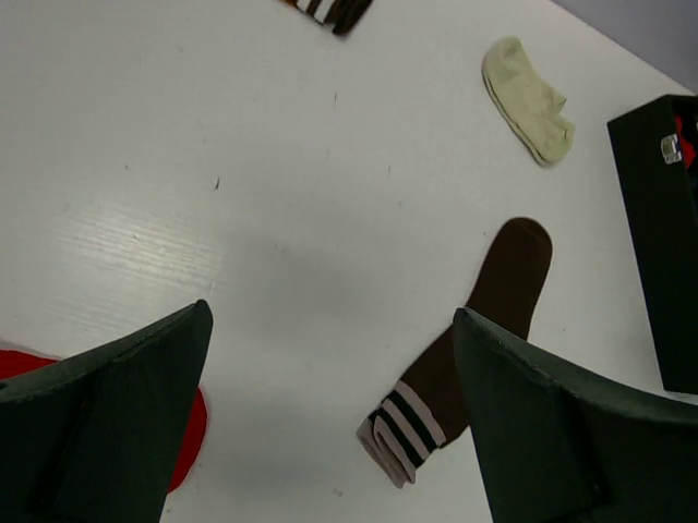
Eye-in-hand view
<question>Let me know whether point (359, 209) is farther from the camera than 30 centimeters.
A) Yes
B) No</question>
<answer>A</answer>
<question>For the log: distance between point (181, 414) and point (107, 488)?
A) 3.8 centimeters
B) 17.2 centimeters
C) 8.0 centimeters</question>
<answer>A</answer>
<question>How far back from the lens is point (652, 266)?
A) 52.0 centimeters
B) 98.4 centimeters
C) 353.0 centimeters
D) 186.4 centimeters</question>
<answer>A</answer>
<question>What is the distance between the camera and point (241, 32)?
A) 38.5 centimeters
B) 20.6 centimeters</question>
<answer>A</answer>
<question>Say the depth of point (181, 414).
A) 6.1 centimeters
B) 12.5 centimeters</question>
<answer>B</answer>
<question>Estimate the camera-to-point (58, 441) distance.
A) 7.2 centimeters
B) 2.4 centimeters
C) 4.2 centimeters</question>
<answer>A</answer>
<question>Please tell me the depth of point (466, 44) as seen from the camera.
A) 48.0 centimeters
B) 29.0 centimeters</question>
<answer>A</answer>
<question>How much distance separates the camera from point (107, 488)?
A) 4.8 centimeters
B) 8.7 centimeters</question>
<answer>B</answer>
